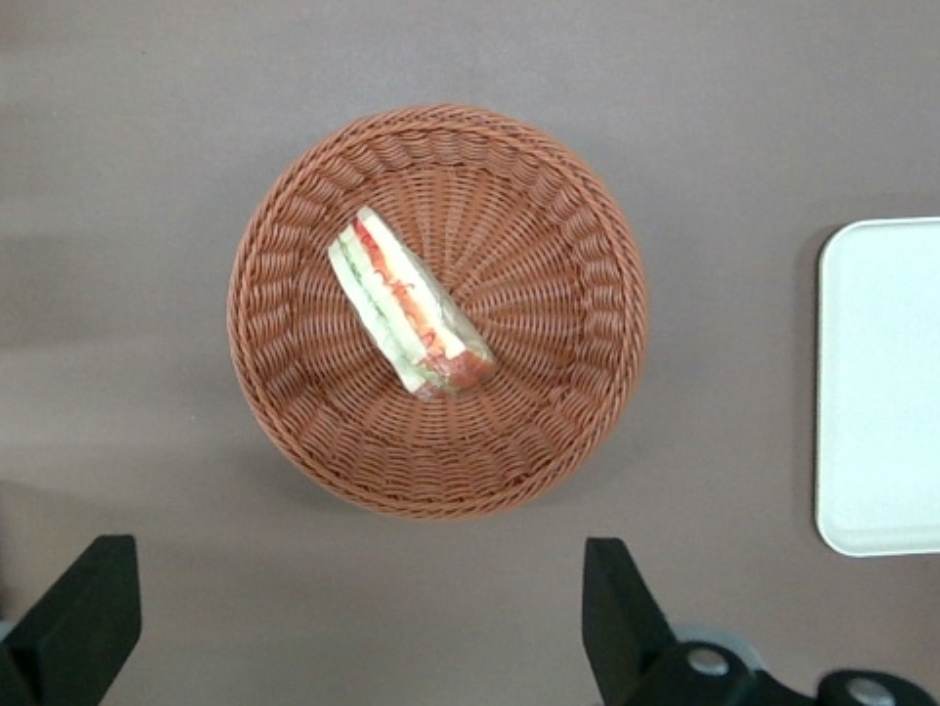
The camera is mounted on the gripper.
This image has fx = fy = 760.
Looking at the image, the sandwich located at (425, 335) is positioned relative to the reddish-brown wicker basket located at (511, 221) in this vertical direction: down.
To line up with the gripper, the reddish-brown wicker basket located at (511, 221) must be moved to the left in this image.
Relative to the gripper, the sandwich is on the right.
